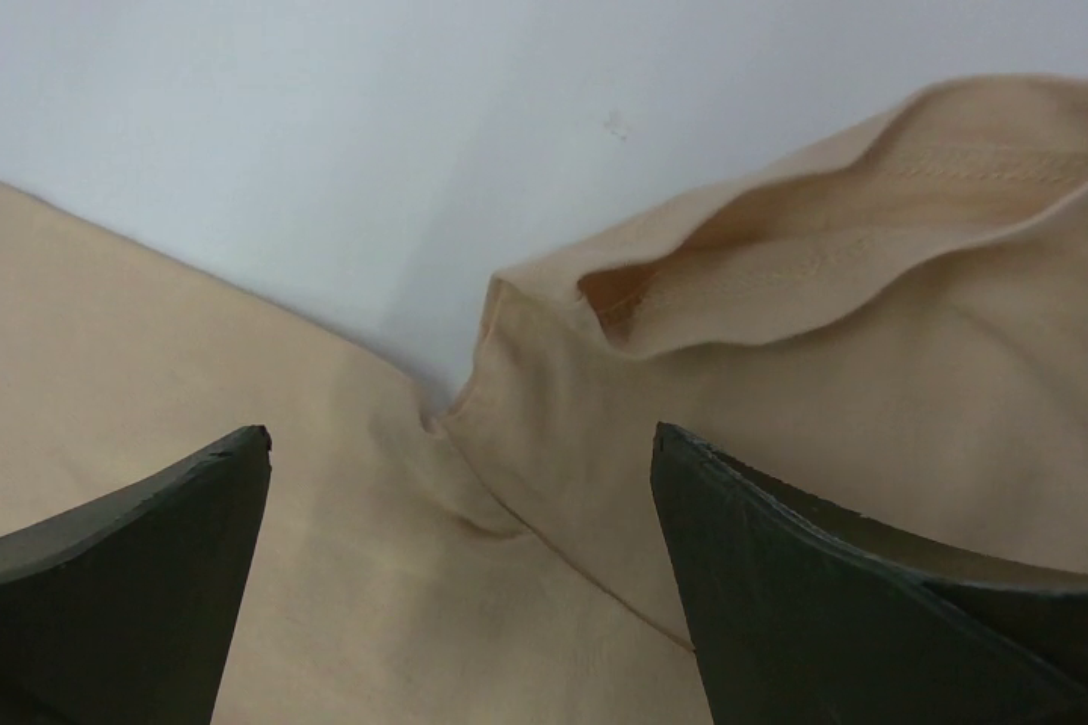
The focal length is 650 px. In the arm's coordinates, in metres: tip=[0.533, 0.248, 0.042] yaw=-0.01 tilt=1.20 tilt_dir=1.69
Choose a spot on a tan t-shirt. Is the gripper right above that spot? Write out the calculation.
Tan t-shirt: at (842, 310)
Spot straight below the gripper: (491, 458)
Offset right in the picture ≈ 0.089 m
Offset up in the picture ≈ 0.031 m
Picture right, in the arm's axes = (cos(yaw), sin(yaw)) = (cos(-0.01), sin(-0.01)) = (1.000, -0.010)
Picture up, in the arm's axes = (-sin(yaw), cos(yaw)) = (0.010, 1.000)
Move = offset right * picture right + offset up * picture up = 0.089 * (1.000, -0.010) + 0.031 * (0.010, 1.000) = (0.089, 0.030) m
Goal = tip + move = (0.533, 0.248) + (0.089, 0.030) = (0.622, 0.278) m
Distance to move = sqrt(0.089^2 + 0.030^2) = 0.094 m
Lined up (within 0.02 m)? 0.094 >= 0.02, so no
